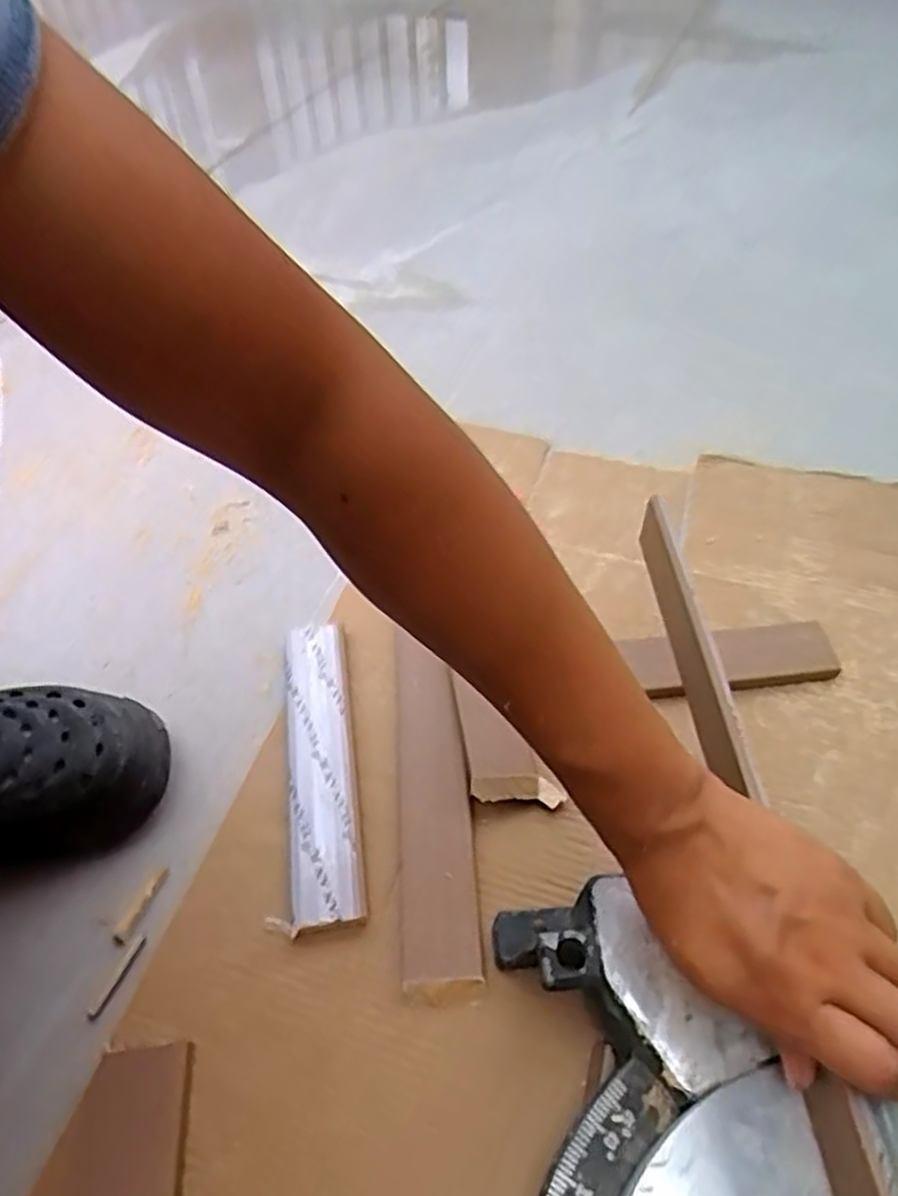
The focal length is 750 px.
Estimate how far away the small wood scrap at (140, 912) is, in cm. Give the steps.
Edges: (162, 868), (116, 945)
True size ~ 5.9 cm
Size in the image = sqrt((162 - 116)**2 + (945 - 868)**2) = 90 px
Depth = focal length * true size / size in the image = 750 * 5.9 / 90 = 49.2 cm
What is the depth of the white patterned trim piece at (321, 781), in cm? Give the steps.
Edges: (319, 624), (319, 930)
True size ~ 22.5 cm
Size in the image = 930 - 624 = 306 px
Depth = focal length * true size / size in the image = 750 * 22.5 / 306 = 55.1 cm
